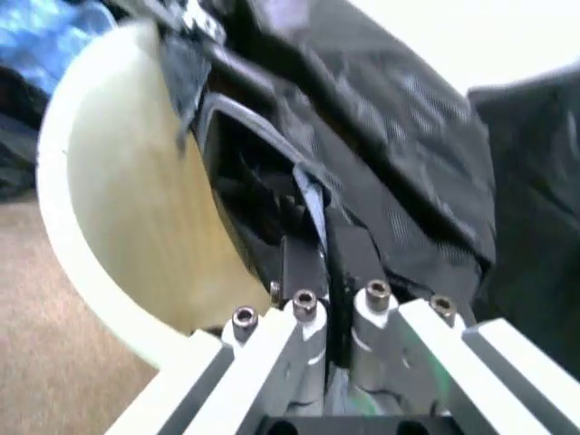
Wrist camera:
further back: the spot at (409, 25) or the spot at (521, 124): spot at (409, 25)
distance camera to the spot at (30, 292) (millimeters): 460
the spot at (446, 18) range from camera (millimeters): 409
depth at the spot at (557, 326) (millimeters): 322
the spot at (506, 310) depth estimate (millimeters): 361
depth of the spot at (530, 20) (millimeters): 347
Euclidean the spot at (521, 124)–the spot at (557, 326) (millimeters): 173
d(the spot at (446, 18), the spot at (30, 292)) (millimeters): 699
